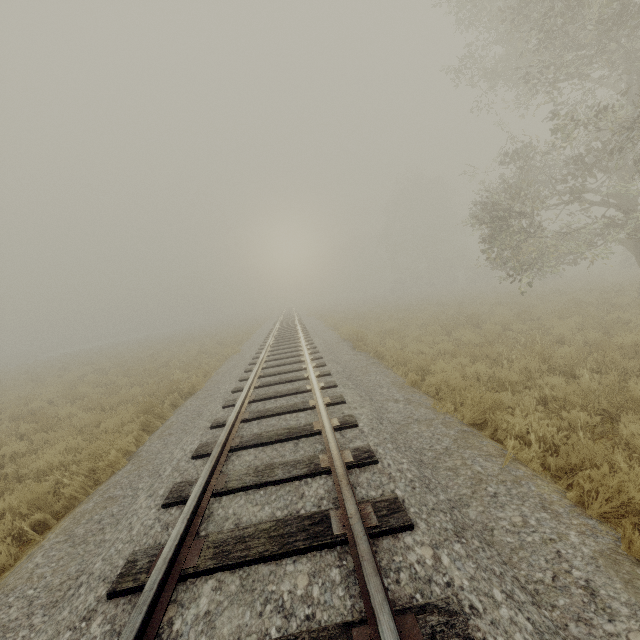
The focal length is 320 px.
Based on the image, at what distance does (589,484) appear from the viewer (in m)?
2.99

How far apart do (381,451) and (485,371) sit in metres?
4.29

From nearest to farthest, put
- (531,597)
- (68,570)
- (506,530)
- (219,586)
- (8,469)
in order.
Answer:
1. (531,597)
2. (219,586)
3. (506,530)
4. (68,570)
5. (8,469)

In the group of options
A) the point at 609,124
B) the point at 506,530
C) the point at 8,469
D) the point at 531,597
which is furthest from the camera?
the point at 609,124

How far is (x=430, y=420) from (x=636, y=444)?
93.4 inches

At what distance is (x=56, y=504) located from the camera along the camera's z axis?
5133 mm

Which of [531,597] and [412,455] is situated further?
[412,455]

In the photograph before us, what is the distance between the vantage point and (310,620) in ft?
6.86

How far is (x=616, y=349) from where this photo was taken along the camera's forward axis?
7520mm

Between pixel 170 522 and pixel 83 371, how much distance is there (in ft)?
63.1

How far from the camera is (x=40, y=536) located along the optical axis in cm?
448

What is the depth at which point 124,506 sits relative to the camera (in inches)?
158

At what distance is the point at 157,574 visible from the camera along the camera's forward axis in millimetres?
2375

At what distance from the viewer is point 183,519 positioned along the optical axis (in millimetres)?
2963

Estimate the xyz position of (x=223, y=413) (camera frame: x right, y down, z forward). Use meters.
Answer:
(-1.96, 1.89, 6.48)

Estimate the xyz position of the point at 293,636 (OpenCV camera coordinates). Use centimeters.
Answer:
(-16, 194, 196)

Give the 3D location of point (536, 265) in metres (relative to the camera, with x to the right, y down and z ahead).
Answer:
(9.38, -2.36, 13.87)

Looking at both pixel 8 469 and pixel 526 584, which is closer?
pixel 526 584

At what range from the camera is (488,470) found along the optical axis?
142 inches

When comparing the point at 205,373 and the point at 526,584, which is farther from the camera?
the point at 205,373

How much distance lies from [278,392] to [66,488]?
3.99 m

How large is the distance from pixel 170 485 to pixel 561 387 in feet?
22.0
